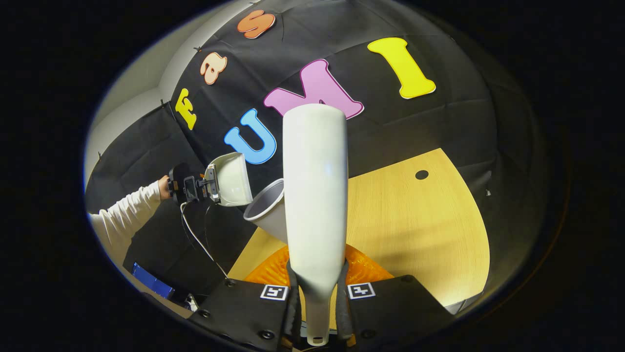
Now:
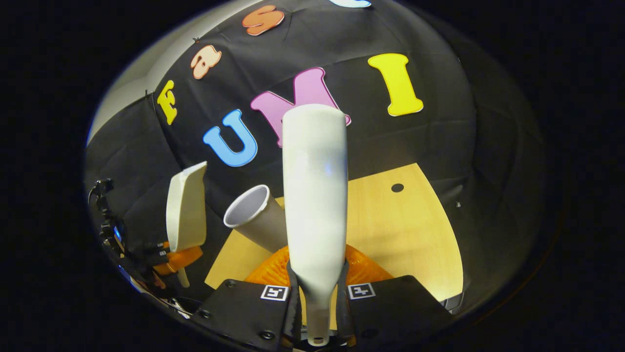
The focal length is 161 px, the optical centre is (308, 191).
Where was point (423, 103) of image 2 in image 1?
[434, 84]
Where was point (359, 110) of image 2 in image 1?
[371, 96]
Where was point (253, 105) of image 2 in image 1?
[266, 103]
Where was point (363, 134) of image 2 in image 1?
[379, 120]
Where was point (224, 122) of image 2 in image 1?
[242, 122]
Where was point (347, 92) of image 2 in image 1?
[355, 79]
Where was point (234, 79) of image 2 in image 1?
[244, 81]
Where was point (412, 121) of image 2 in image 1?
[428, 102]
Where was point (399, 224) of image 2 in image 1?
[424, 214]
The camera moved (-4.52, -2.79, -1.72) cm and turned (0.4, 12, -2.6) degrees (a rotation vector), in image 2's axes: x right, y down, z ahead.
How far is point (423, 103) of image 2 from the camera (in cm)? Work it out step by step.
Same point in image 1: (434, 84)
Lens distortion: too large to triangulate
Depth by eye ~ 39.9 cm
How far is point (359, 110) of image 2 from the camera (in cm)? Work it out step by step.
Same point in image 1: (371, 96)
Lens distortion: too large to triangulate
Depth by eye ~ 48.1 cm
